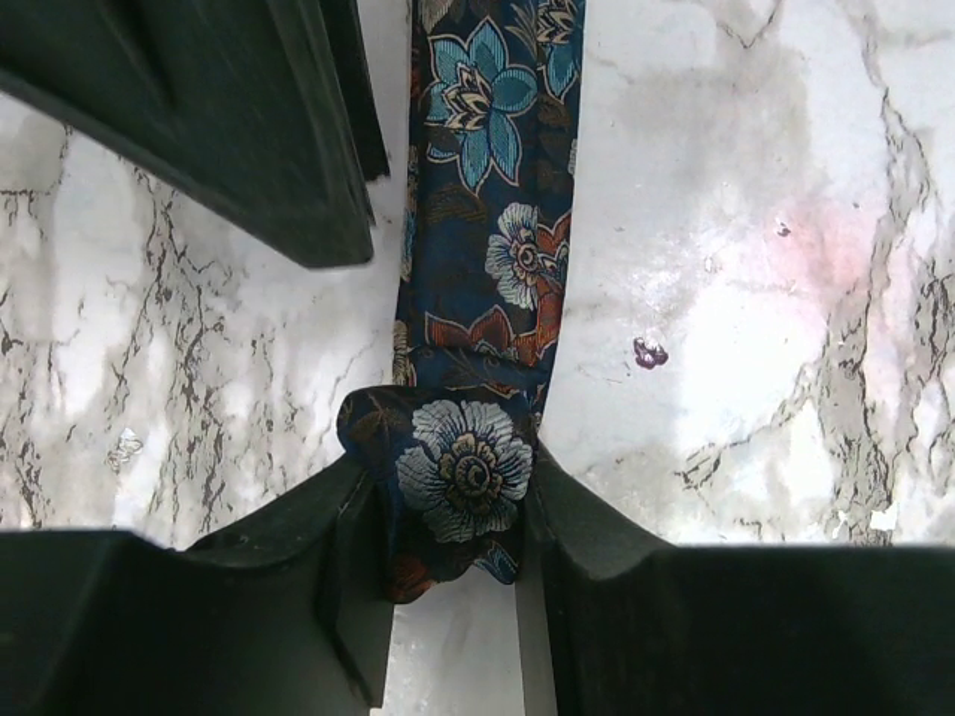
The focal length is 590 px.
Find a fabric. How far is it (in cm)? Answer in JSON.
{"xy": [445, 439], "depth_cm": 10.9}
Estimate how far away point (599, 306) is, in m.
0.16
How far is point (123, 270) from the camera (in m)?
0.16
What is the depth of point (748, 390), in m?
0.15
